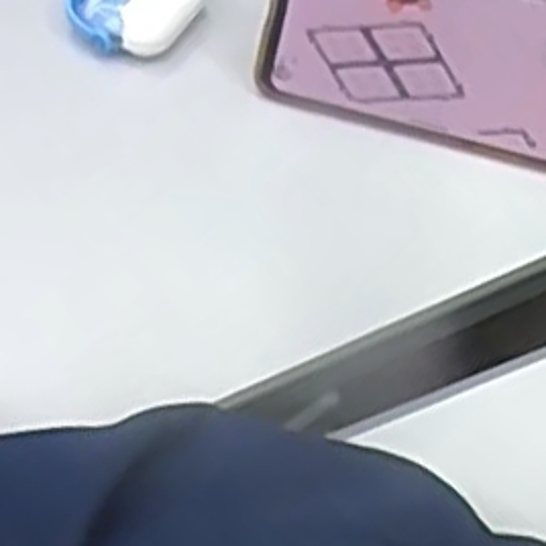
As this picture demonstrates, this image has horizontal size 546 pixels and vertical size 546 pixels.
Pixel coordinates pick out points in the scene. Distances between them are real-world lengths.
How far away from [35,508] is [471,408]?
0.19m

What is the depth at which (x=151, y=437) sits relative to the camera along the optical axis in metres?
0.35

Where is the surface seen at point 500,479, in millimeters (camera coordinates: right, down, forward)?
(82, 76, 437)

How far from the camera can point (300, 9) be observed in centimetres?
50.8

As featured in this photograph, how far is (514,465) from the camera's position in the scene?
0.44 metres

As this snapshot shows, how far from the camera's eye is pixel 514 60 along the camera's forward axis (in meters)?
0.50

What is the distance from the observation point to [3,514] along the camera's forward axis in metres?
0.32

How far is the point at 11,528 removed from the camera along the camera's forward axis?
31.3cm

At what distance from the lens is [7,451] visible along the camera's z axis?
1.123 ft

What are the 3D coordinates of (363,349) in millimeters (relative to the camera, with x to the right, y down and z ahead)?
(35, 30, 456)

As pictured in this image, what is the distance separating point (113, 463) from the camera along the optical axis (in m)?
0.33

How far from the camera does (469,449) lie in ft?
1.44

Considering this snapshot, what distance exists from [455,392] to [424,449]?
2.7 centimetres

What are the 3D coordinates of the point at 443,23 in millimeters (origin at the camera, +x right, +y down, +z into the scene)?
(71, -106, 502)
